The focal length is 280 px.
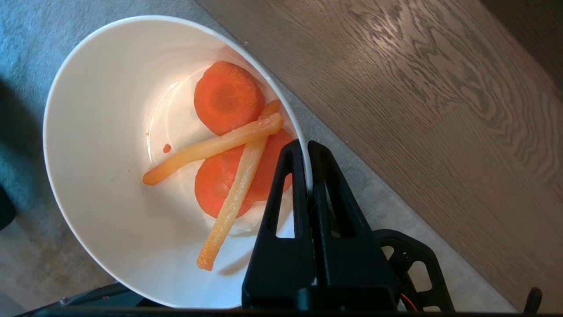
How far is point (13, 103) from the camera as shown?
893mm

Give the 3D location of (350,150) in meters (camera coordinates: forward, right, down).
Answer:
(0.772, 0.184, -0.026)

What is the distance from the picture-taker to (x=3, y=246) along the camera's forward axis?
1.112 m

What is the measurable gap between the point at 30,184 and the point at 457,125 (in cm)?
138.8

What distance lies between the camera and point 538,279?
817mm

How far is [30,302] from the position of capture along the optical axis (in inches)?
46.90

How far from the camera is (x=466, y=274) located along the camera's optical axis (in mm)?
843

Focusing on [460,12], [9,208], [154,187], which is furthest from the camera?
[9,208]

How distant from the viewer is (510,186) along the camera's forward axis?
0.743 meters

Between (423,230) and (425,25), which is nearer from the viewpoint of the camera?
(425,25)

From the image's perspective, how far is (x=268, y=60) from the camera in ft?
2.397

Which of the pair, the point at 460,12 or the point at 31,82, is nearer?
the point at 460,12

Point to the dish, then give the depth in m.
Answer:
(101, 132), 0.154 m

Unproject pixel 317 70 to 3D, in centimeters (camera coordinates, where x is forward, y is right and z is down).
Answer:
(72.1, 8.8, -23.0)

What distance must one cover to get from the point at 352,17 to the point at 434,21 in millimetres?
189

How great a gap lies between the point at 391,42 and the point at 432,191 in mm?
416

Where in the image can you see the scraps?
[229,149]

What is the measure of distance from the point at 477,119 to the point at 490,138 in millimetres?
61

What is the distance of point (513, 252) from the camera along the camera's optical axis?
80.1cm
